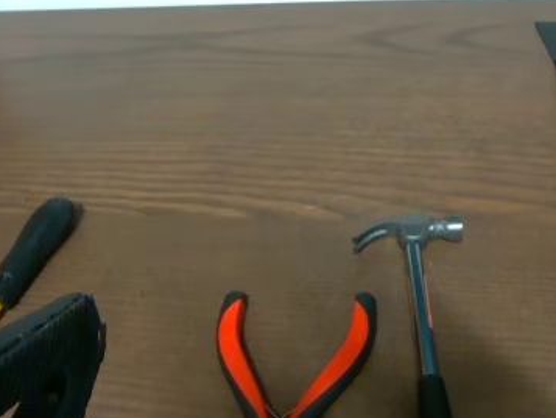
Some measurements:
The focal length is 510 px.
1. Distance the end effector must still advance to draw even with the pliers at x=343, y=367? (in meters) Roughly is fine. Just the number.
0.10
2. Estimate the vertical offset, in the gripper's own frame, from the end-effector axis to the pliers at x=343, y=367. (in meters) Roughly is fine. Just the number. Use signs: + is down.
0.13
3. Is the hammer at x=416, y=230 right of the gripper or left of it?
right
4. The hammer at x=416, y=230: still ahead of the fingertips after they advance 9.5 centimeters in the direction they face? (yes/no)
Yes.
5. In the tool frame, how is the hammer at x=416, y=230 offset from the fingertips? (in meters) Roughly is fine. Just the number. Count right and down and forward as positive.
(0.04, 0.10, 0.18)
